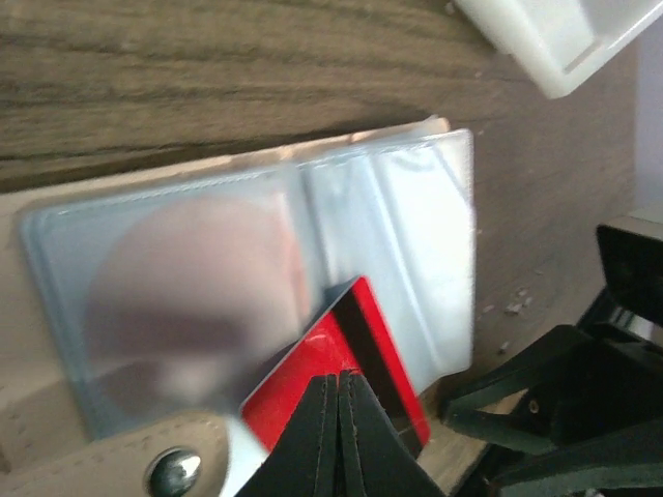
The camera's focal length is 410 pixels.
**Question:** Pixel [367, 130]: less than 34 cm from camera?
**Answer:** yep

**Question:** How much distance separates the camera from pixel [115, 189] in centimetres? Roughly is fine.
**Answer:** 8 cm

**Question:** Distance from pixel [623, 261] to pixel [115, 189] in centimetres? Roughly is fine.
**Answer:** 19 cm

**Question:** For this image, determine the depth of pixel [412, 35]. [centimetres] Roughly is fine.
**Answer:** 16 cm

